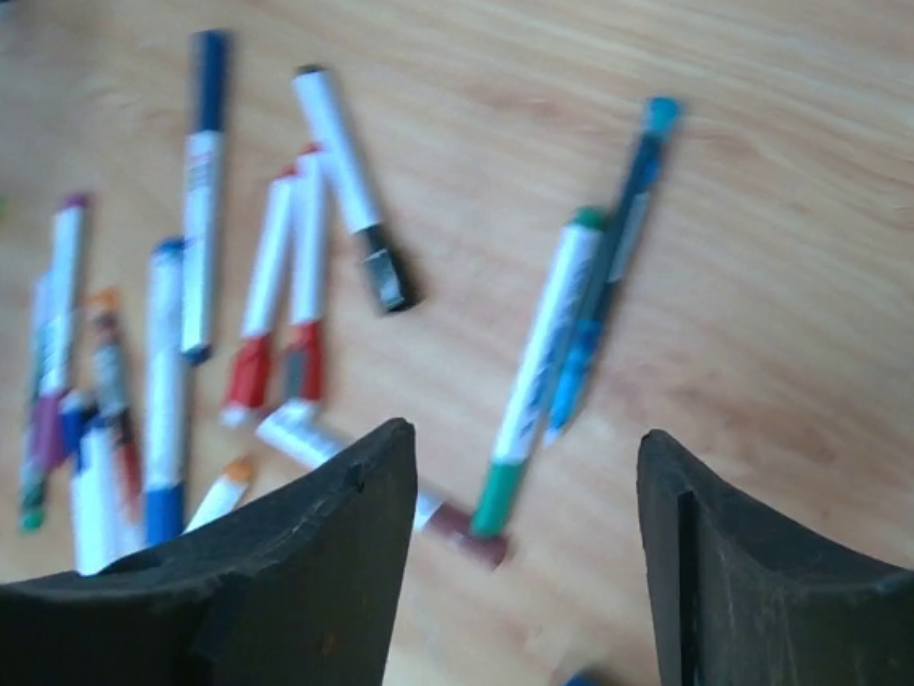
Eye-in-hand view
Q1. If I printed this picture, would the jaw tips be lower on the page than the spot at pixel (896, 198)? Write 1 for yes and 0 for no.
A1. 1

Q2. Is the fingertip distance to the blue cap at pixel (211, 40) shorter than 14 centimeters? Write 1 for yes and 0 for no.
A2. 0

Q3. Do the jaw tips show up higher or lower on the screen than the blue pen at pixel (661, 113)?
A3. lower

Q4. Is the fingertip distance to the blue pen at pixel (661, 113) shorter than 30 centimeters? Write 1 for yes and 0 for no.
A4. 1

